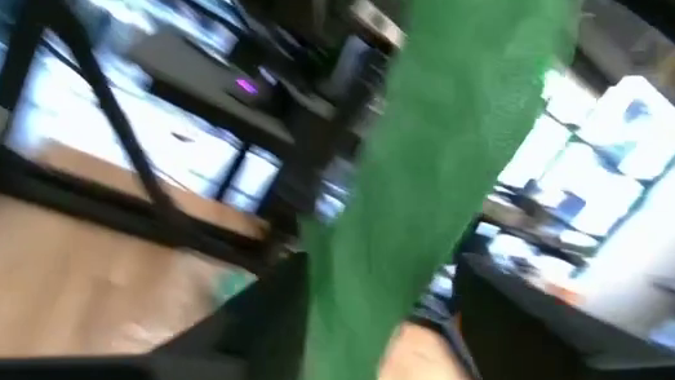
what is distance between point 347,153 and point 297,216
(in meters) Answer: Looks like 0.111 meters.
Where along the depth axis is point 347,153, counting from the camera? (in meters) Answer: Depth: 0.581 meters.
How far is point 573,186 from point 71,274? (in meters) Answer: Close to 3.884 meters.
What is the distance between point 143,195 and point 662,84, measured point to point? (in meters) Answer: Close to 4.144 meters.
